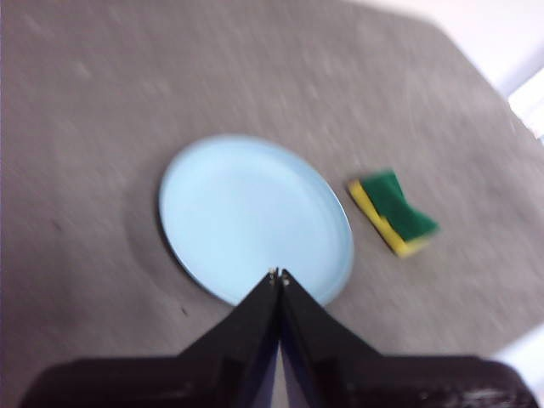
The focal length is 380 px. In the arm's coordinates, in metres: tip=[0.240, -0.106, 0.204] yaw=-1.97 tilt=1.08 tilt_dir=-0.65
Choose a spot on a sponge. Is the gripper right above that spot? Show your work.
Sponge: pixel (394, 212)
Spot straight below the gripper: (162, 402)
Error right in the picture ~ 0.224 m
Error up in the picture ~ 0.212 m
Picture right, in the arm's axes = (cos(yaw), sin(yaw)) = (cos(-1.97), sin(-1.97)) = (-0.389, -0.921)
Picture up, in the arm's axes = (-sin(yaw), cos(yaw)) = (0.921, -0.389)
Move = error right * picture right + error up * picture up = 0.224 * (-0.389, -0.921) + 0.212 * (0.921, -0.389) = (0.108, -0.289) m
New position = tip + move = (0.240, -0.106) + (0.108, -0.289) = (0.348, -0.395) m
Distance to move = sqrt(0.108**2 + (-0.289)**2) = 0.309 m
Lined up (within 0.02 m)? 0.309 >= 0.02, so no
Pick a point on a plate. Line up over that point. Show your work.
Plate: pixel (255, 216)
Spot straight below the gripper: (162, 402)
Error right in the picture ~ 0.061 m
Error up in the picture ~ 0.179 m
Picture right, in the arm's axes = (cos(yaw), sin(yaw)) = (cos(-1.97), sin(-1.97)) = (-0.389, -0.921)
Picture up, in the arm's axes = (-sin(yaw), cos(yaw)) = (0.921, -0.389)
Move = error right * picture right + error up * picture up = 0.061 * (-0.389, -0.921) + 0.179 * (0.921, -0.389) = (0.141, -0.126) m
New position = tip + move = (0.240, -0.106) + (0.141, -0.126) = (0.381, -0.232) m
Distance to move = sqrt(0.141**2 + (-0.126)**2) = 0.189 m
Already lined up (within 0.02 m)? 0.189 >= 0.02, so no
